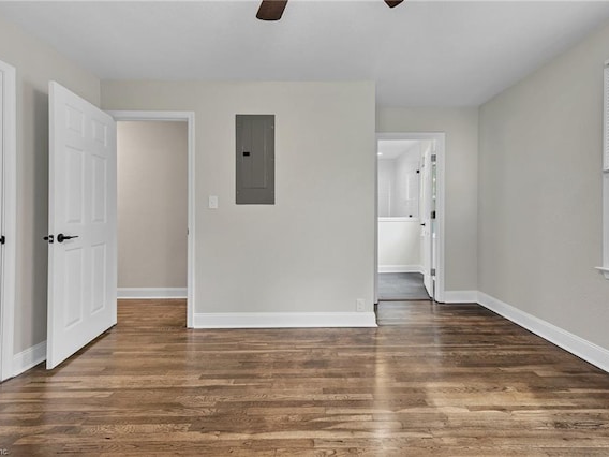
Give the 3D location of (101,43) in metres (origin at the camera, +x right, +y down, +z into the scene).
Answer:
(-1.51, -1.38, 2.83)

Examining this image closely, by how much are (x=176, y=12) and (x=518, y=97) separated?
3096 mm

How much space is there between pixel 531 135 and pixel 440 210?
136 cm

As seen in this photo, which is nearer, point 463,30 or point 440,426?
point 440,426

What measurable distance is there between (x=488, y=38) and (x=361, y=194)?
159 cm

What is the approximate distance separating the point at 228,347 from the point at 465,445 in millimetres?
1913

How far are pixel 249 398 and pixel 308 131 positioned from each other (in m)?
2.39

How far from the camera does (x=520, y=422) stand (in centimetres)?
187

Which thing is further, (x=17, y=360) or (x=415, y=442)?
(x=17, y=360)

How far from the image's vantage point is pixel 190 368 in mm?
2617

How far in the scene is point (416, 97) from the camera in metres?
4.02

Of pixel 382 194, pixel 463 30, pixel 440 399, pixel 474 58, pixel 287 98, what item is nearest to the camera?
pixel 440 399

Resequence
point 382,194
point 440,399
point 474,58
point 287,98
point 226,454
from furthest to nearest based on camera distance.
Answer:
point 382,194 → point 287,98 → point 474,58 → point 440,399 → point 226,454

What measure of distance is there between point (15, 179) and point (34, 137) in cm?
38

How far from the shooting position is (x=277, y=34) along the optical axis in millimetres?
2650

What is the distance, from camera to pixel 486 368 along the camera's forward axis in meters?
2.54

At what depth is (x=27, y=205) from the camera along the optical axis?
267 cm

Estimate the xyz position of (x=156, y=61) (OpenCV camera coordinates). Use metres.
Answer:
(-1.23, -1.38, 3.14)

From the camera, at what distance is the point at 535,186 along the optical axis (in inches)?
130

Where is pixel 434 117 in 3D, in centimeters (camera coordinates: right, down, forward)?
(156, -133, 444)

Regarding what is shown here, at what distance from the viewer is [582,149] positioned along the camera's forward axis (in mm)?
2693

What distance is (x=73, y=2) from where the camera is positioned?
91.0 inches

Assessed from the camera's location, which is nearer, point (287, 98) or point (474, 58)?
point (474, 58)
